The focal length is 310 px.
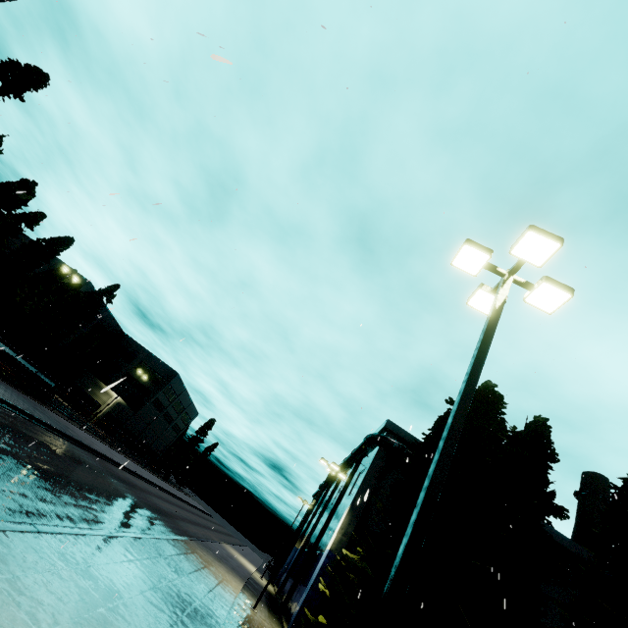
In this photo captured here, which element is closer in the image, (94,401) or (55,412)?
(55,412)

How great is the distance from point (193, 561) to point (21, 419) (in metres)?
13.0

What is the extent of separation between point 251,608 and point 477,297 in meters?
23.6

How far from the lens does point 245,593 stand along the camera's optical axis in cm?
2308

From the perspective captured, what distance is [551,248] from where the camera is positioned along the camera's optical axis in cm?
622

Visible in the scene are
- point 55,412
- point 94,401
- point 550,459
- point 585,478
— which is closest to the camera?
point 550,459

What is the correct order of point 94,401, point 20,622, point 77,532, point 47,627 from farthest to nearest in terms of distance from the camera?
1. point 94,401
2. point 77,532
3. point 47,627
4. point 20,622

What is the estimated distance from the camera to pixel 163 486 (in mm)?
48156

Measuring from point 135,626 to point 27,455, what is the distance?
405 inches

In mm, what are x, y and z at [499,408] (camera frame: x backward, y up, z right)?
(-16500, -4976, 9771)

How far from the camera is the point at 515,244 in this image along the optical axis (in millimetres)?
6531

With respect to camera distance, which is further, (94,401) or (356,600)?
(94,401)

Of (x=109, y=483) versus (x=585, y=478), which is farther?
(x=585, y=478)

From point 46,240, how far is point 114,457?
30973mm

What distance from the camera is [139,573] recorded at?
1034 cm

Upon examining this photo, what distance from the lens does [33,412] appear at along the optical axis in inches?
840

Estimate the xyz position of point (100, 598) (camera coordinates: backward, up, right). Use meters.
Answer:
(-7.25, -6.56, -4.93)

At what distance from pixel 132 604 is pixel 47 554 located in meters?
2.64

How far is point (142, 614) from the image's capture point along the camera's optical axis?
8055mm

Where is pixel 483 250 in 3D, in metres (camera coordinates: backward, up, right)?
(-7.03, 1.42, 3.79)

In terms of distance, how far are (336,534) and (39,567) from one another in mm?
20888

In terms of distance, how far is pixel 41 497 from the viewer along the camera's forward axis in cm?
1065

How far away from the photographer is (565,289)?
661 cm
